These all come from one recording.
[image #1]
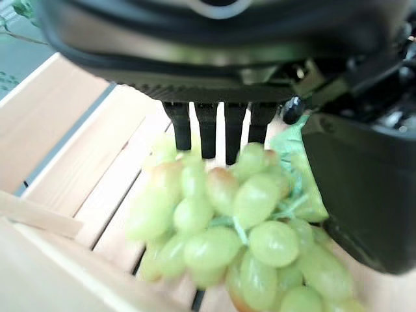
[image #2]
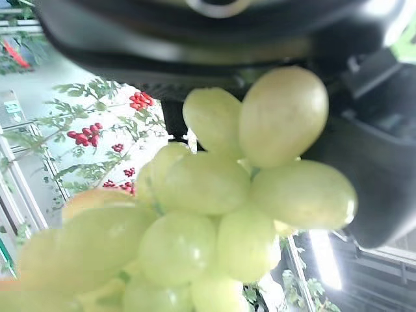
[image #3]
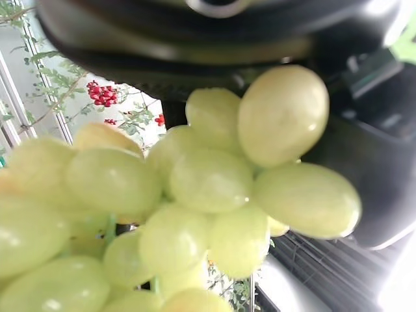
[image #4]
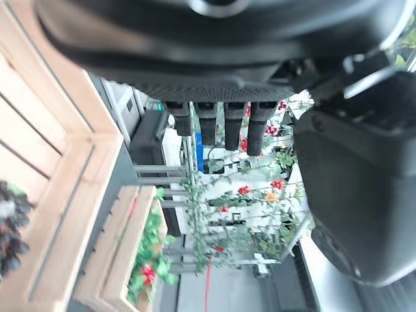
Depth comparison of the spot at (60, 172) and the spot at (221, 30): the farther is the spot at (60, 172).
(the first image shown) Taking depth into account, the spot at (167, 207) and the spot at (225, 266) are 1.7 inches apart.
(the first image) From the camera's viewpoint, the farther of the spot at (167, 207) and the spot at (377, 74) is the spot at (167, 207).
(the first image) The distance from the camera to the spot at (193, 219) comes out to 4.0 inches.
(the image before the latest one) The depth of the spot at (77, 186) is 2.4 inches.
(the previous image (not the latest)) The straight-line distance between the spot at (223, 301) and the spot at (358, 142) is 2.7 inches.
